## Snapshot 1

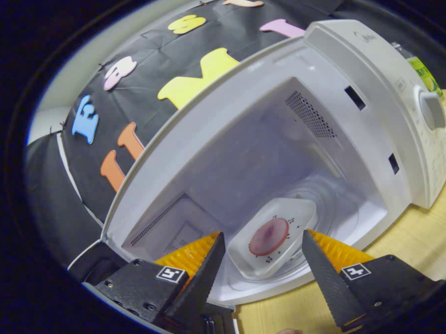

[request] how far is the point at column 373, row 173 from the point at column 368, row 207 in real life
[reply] Around 6.9 cm
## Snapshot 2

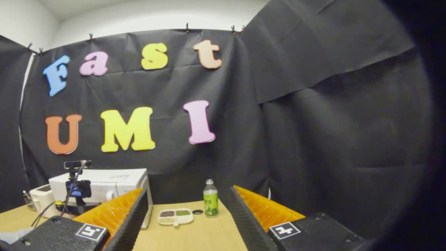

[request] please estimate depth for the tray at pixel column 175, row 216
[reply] Around 64.9 cm
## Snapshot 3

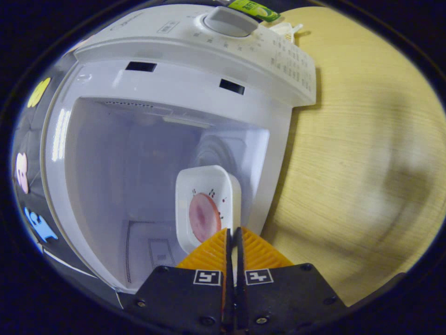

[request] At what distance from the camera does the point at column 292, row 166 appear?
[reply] Around 16.6 cm
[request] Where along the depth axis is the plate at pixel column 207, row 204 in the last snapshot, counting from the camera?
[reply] Around 18.3 cm
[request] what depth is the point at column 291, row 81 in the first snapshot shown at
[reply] Around 9.0 cm
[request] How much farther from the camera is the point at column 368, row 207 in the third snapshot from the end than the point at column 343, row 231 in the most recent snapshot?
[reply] 2.3 cm
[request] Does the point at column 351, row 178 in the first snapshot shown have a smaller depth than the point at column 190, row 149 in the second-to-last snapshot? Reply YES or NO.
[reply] YES
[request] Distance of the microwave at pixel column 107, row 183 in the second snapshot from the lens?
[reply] Around 48.2 cm
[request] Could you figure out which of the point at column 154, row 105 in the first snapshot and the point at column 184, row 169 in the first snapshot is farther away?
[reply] The point at column 154, row 105 in the first snapshot
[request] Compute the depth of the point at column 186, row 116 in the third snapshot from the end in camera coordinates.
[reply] Around 10.3 cm
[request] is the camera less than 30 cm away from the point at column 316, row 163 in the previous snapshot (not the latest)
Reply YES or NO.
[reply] NO
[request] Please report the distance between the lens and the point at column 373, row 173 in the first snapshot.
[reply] Around 8.7 cm
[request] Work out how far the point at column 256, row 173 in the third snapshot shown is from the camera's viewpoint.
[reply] Around 15.4 cm
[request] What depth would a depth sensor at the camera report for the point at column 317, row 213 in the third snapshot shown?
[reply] Around 12.8 cm
